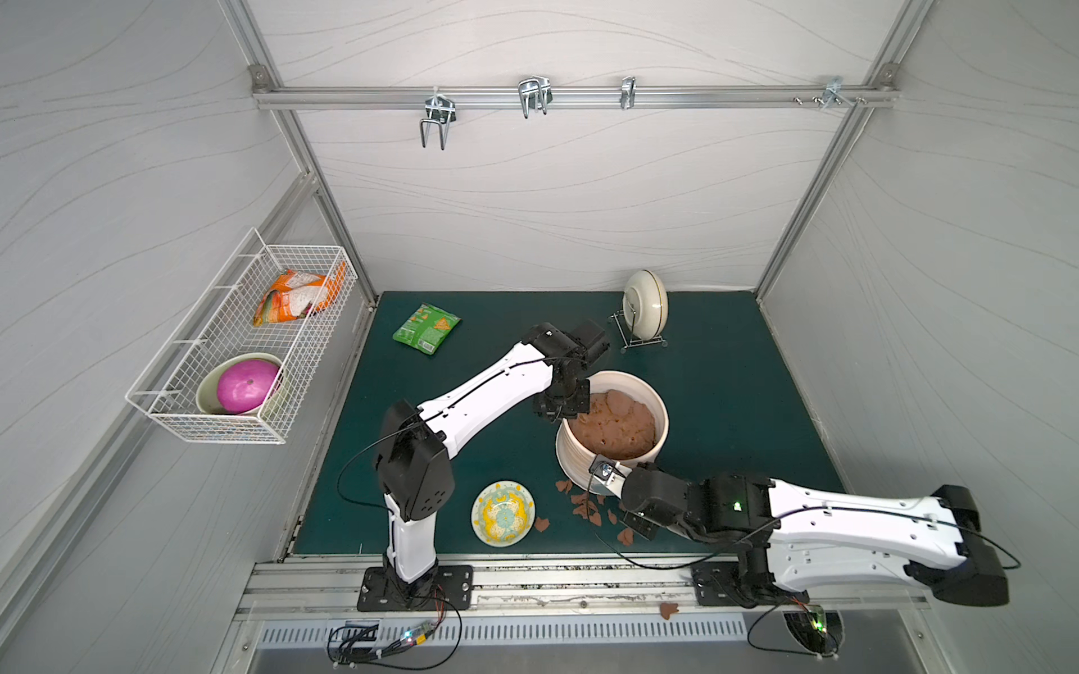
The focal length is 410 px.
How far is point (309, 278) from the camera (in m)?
0.787
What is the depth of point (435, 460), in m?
0.445
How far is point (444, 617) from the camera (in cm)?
71.6
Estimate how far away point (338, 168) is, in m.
0.964
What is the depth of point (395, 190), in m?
1.018
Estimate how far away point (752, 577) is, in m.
0.651
